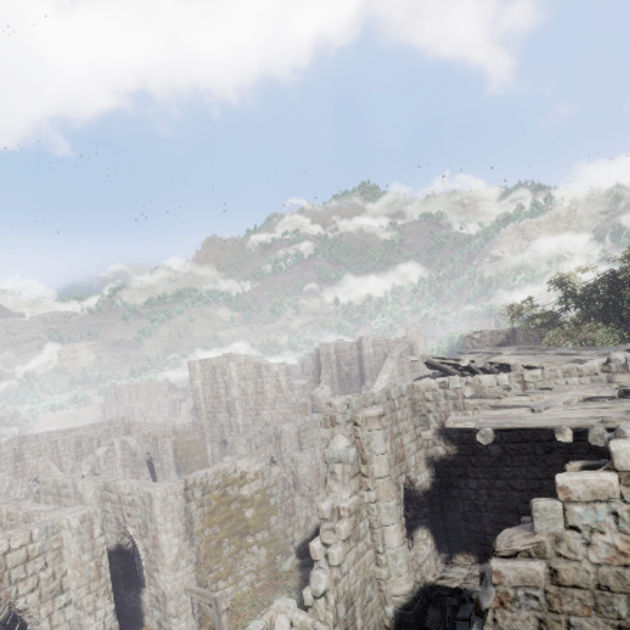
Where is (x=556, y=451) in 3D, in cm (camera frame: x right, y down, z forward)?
(797, 469, 1557)

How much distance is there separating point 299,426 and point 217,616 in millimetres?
23720

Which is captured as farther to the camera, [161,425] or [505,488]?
[161,425]

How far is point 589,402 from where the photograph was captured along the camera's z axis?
1158 cm

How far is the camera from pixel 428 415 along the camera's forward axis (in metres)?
17.6

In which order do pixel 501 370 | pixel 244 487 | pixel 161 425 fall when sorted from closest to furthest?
pixel 501 370, pixel 244 487, pixel 161 425

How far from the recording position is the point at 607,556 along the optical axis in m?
6.37

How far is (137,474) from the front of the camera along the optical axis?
34483mm

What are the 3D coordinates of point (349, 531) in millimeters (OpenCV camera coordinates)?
(853, 5556, 11157)

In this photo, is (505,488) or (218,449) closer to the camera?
(505,488)

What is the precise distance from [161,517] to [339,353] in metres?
31.5

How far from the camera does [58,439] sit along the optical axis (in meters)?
35.6

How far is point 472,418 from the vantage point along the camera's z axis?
472 inches

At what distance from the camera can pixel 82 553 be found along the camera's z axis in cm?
1373

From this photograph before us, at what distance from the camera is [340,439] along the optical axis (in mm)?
12413

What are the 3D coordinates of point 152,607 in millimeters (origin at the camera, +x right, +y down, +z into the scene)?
(-6851, 12454, 17608)

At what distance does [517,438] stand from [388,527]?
6.36 metres

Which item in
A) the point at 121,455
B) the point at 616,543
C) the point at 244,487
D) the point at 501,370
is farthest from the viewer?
the point at 121,455

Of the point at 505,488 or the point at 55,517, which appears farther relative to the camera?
the point at 505,488

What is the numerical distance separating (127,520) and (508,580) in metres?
16.9

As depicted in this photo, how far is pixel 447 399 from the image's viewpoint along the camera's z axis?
1730 cm

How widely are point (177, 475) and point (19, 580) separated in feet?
93.3

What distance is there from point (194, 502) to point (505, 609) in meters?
14.5
